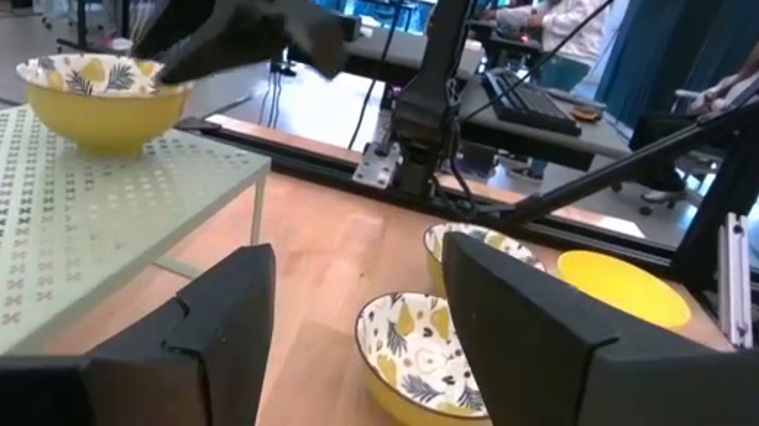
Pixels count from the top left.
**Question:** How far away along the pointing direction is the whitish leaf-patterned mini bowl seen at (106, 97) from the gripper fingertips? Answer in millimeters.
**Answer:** The whitish leaf-patterned mini bowl seen at (106, 97): 195mm.

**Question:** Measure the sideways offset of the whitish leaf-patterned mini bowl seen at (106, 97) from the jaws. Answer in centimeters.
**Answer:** About 13.9cm left, I think.

